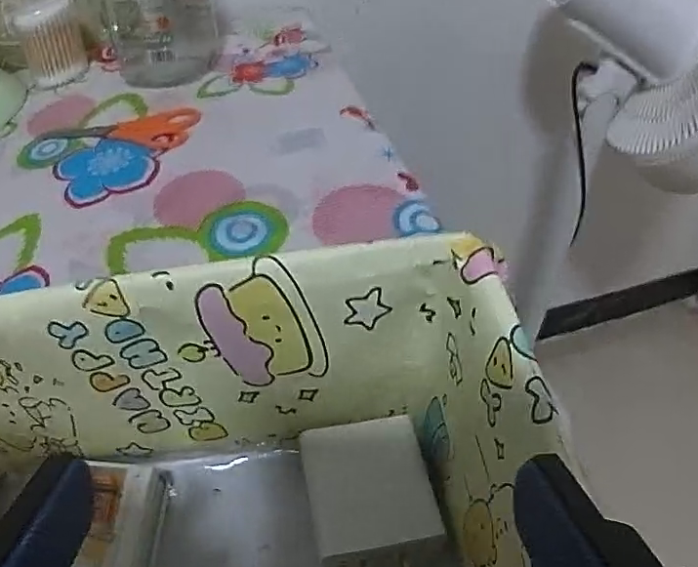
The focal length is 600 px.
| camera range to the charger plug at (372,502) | 17.7 centimetres |
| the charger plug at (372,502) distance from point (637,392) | 106.7 centimetres |
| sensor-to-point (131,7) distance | 39.4 centimetres |
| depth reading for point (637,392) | 107.3 centimetres |
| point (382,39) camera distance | 61.7 centimetres |
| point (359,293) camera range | 16.5 centimetres |
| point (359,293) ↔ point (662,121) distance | 48.7 centimetres |
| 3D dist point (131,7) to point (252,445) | 34.9 centimetres |
